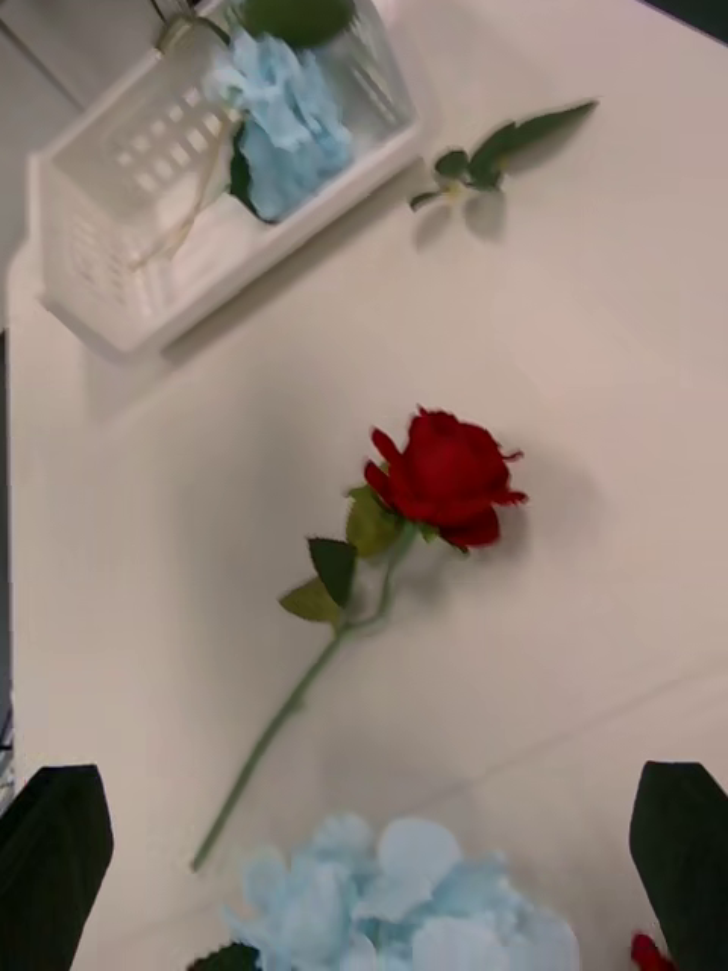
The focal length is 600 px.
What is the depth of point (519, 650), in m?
0.320
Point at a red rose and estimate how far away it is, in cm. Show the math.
Location: (446, 474)
Endpoints: (374, 434), (501, 504)
Size in pixels = sqrt((501 - 374)^2 + (504 - 434)^2) = 145 px
Actual size ≈ 8.1 cm
Distance from the camera = focal length * actual size / size in pixels = 600 * 8.1 / 145 = 33.5 cm
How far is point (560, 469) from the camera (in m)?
0.347
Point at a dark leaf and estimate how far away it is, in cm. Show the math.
Location: (334, 565)
Endpoints: (332, 540), (332, 597)
Size in pixels = 597 - 540 = 57 px
Actual size ≈ 3.3 cm
Distance from the camera = focal length * actual size / size in pixels = 600 * 3.3 / 57 = 34.7 cm
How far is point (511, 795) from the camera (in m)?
0.295
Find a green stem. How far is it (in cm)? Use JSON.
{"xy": [307, 678], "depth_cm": 37.3}
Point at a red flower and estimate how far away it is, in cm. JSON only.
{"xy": [648, 949], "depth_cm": 24.0}
